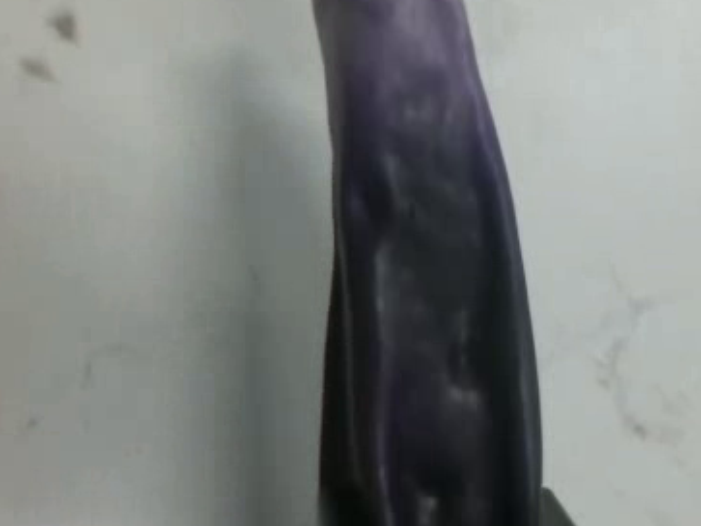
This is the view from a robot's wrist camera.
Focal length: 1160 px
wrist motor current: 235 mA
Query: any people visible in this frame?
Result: No, there's nobody in view.
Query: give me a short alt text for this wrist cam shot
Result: Dark purple, eggplant-like object against a pale veined surface
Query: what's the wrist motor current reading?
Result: The wrist motor current is 235 mA.
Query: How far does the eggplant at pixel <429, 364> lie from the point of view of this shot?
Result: Measured from the camera, the eggplant at pixel <429, 364> is 162 millimeters away.
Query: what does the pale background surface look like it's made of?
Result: Marble or a marble-look material
